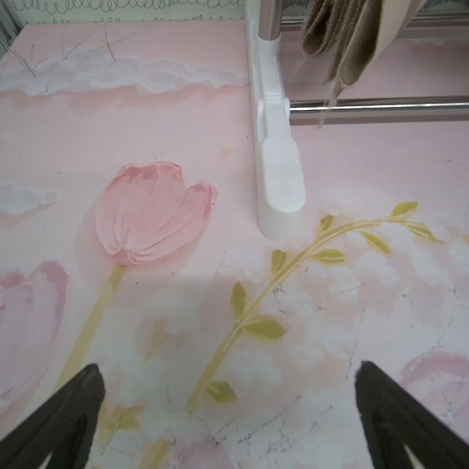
[request] Q: lateral offset of the cloth at [379, 18] from the end effector's fingertips.
1. 10.0 cm right
2. 10.0 cm left
[reply] 1. 10.0 cm right
[request] Should the arm shift up or down, in the image from its camera, to be aimed at the cloth at [379, 18]?
1. down
2. up
[reply] 2. up
[request] tcp to the cloth at [379, 18] along the approach axis, how far
1. 15.3 cm
2. 25.3 cm
[reply] 1. 15.3 cm
